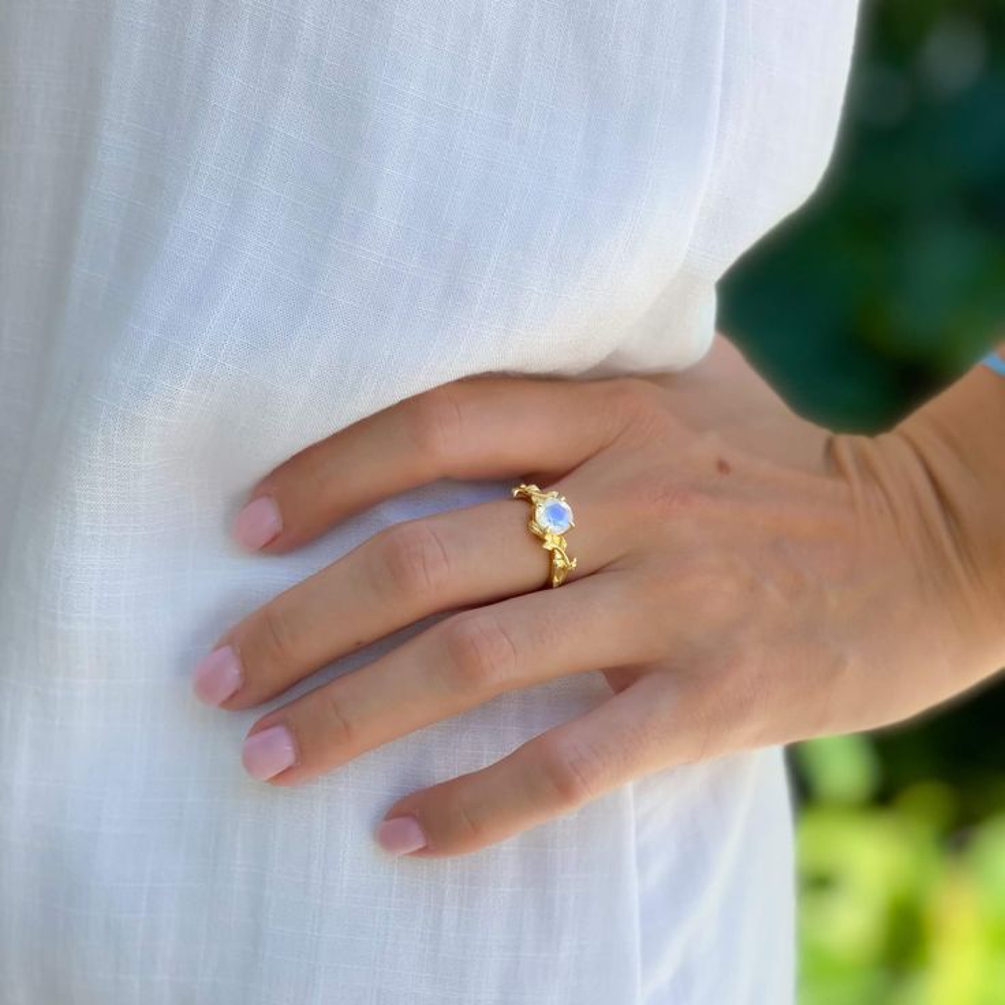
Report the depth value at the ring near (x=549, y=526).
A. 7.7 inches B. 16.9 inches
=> B
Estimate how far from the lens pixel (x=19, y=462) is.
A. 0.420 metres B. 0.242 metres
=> A
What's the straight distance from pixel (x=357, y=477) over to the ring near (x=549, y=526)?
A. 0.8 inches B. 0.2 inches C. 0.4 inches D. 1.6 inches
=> D
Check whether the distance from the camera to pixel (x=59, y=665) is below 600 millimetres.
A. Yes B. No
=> A
